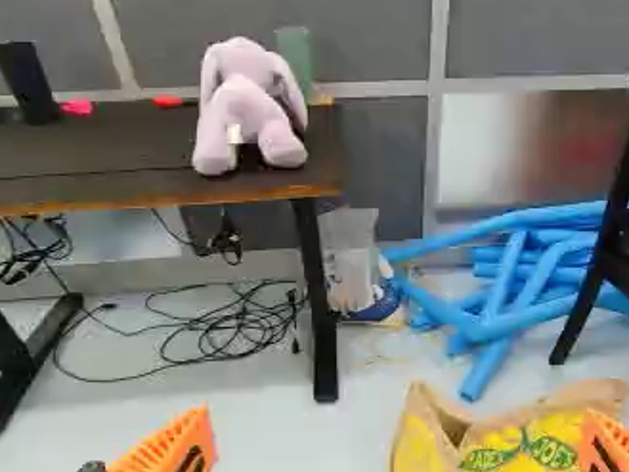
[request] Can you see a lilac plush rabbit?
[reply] Yes
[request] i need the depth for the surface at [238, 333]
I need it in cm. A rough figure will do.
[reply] Roughly 152 centimeters
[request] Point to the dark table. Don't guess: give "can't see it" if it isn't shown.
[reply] [58, 165]
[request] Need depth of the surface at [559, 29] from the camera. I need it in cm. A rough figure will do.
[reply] Roughly 132 centimeters
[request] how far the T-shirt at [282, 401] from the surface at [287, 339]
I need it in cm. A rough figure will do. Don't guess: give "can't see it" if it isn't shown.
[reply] can't see it
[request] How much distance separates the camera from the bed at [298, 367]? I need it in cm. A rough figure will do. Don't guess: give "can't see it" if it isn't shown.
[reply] can't see it
